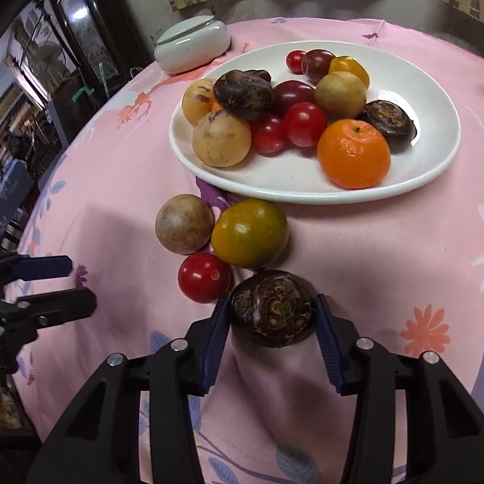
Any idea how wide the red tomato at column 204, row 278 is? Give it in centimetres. Around 3.0 cm, I'd say.
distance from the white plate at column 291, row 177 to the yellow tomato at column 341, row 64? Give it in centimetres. Around 12.0 cm, point to point.
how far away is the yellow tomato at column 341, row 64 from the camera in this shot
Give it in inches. 5.8 in.
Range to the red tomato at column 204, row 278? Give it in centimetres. Maybe 11.5 cm.
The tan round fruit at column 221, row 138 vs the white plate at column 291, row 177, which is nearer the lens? The tan round fruit is the nearer one.
